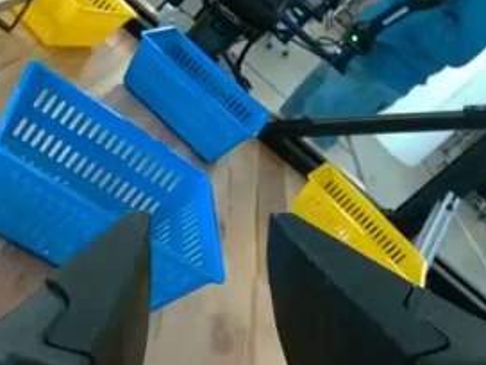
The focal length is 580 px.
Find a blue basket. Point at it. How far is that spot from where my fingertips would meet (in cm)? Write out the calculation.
Where the fingertips would meet: at (220, 241), depth ~ 11.0 cm
Blue basket: at (175, 79), depth ~ 57.4 cm
Ahead = object depth - fingertip depth = 57.4 - 11.0 = 46.4 cm
Right of the fingertips ~ -0.1 cm
Down from the fingertips ~ -7.9 cm
Total distance = sqrt(ahead**2 + right**2 + down**2) = sqrt(46.4**2 + (-0.1)**2 + (-7.9)**2) = 47.1 cm
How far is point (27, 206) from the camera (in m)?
0.300
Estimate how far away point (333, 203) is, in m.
0.594
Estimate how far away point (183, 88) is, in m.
0.575
